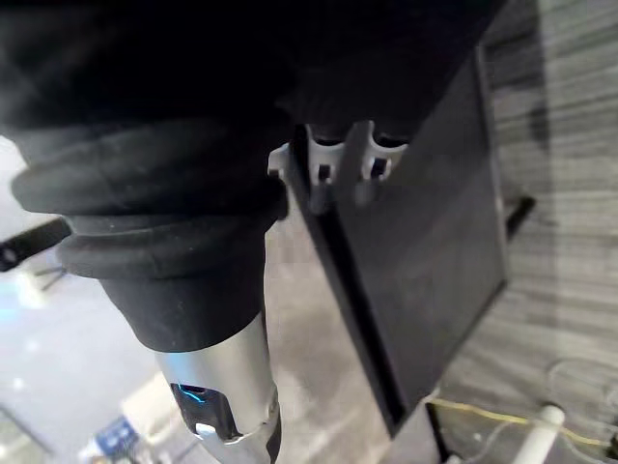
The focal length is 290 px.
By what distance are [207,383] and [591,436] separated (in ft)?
4.224

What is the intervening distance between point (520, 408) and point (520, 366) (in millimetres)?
195

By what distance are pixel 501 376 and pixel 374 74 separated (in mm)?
1209

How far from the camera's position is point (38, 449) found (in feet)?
1.760

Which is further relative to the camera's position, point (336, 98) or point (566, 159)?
point (566, 159)

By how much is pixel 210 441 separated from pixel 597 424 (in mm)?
1228

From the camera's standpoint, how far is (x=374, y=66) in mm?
69

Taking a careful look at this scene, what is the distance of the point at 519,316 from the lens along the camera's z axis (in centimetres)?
83.6

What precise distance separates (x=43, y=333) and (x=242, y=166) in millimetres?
684

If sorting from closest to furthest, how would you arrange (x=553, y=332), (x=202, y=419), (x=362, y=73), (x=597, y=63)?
(x=362, y=73) → (x=202, y=419) → (x=597, y=63) → (x=553, y=332)

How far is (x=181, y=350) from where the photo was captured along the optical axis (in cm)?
8.1

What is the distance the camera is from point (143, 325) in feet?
0.247

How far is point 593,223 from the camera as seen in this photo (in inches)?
23.79

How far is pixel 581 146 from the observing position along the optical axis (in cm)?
55.0

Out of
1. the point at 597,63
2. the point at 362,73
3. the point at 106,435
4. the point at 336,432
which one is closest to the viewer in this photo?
the point at 362,73

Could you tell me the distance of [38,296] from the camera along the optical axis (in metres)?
0.521

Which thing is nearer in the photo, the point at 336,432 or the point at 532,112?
the point at 336,432

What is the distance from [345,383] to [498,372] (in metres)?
0.934

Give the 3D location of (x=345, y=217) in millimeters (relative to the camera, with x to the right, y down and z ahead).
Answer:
(43, -28, 300)

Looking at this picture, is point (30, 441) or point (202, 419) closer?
point (202, 419)

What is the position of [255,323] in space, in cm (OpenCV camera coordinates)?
(-1.5, 2.4, 9.2)

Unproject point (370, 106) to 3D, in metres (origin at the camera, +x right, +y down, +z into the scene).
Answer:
(0.019, -0.039, 0.083)

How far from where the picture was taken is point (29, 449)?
52.7cm
